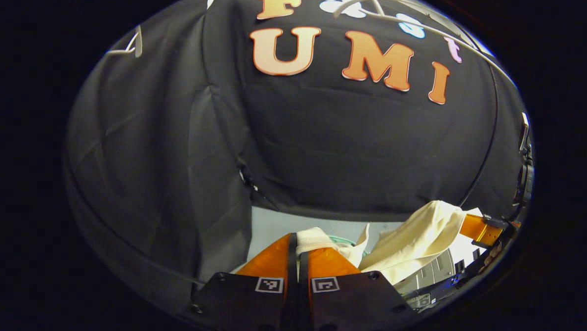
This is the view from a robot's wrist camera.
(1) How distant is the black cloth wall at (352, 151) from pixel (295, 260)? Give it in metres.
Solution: 0.780 m
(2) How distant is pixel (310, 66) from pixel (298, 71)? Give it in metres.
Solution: 0.063 m
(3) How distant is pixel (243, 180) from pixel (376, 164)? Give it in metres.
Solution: 0.833 m
